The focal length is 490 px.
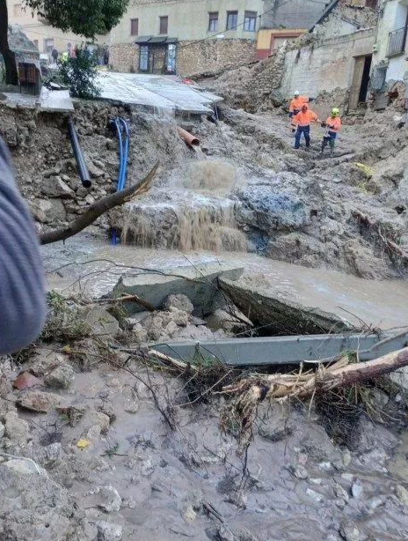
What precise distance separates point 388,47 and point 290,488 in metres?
19.0

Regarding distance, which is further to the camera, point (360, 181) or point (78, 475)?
point (360, 181)

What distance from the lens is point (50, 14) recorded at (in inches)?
400

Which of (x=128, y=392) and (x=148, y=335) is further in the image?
(x=148, y=335)

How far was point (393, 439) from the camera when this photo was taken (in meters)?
3.60

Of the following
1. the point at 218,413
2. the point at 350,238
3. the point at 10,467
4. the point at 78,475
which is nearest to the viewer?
the point at 10,467

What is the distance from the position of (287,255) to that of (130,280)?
16.1 feet

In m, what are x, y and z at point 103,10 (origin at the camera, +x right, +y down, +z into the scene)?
(-2.13, -5.50, 10.37)

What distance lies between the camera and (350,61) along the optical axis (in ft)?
65.1

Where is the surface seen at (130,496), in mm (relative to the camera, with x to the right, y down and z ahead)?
(-376, 1155, 2525)

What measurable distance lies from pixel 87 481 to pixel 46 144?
306 inches

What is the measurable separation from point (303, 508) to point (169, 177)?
8.46 metres

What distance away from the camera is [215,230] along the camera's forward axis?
9.10m

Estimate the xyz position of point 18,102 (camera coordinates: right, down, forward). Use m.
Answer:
(-3.35, -3.03, 8.87)

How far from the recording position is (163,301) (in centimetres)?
480

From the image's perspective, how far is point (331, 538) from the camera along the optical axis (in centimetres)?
261

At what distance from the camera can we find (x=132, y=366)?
3595mm

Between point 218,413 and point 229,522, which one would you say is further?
point 218,413

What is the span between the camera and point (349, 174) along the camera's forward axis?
474 inches

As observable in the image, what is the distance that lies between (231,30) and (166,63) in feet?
16.7

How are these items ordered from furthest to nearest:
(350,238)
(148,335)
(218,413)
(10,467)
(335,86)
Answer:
(335,86) → (350,238) → (148,335) → (218,413) → (10,467)

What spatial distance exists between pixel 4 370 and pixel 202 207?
655 centimetres

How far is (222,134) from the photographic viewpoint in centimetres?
1295
